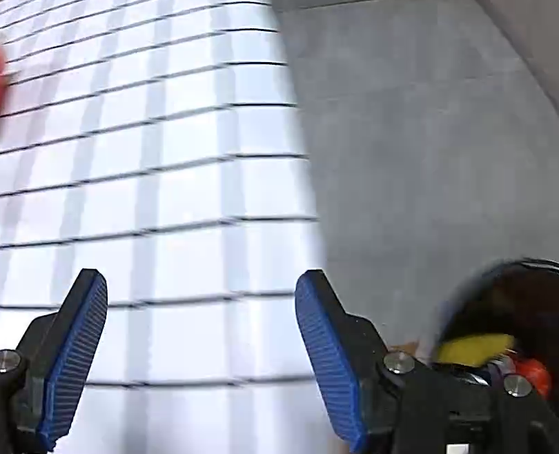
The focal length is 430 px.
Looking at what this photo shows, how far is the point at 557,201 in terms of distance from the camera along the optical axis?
1077 millimetres

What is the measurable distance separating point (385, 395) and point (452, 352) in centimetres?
41.2

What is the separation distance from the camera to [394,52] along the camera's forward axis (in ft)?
4.690

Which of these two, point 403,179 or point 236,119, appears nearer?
point 236,119

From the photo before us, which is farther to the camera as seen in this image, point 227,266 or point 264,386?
point 227,266

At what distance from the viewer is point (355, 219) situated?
3.779 feet

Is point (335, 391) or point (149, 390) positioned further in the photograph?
point (149, 390)

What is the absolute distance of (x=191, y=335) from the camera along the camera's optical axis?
0.581 feet

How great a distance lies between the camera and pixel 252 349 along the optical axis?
0.567 feet

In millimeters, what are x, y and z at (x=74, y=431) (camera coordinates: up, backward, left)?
(-95, -157, 85)

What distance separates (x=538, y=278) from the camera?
36.9 cm

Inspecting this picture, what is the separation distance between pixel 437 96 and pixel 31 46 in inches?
50.92

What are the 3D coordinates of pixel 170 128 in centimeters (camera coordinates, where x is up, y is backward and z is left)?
(5.7, -23.5, 6.3)

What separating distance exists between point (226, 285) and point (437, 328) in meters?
0.248

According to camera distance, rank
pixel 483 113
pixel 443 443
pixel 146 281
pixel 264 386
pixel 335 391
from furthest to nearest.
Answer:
pixel 483 113 > pixel 146 281 > pixel 264 386 > pixel 335 391 > pixel 443 443

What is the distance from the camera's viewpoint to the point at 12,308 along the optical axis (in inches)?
7.40

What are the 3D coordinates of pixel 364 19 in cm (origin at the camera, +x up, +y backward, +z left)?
(80.9, -153.3, -36.9)

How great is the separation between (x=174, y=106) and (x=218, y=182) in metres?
0.066

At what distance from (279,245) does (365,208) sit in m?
0.999

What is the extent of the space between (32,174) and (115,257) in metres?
0.093

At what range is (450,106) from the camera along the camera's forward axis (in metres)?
1.286

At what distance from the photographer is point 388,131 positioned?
127.5 centimetres

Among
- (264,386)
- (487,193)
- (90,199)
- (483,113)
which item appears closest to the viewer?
(264,386)
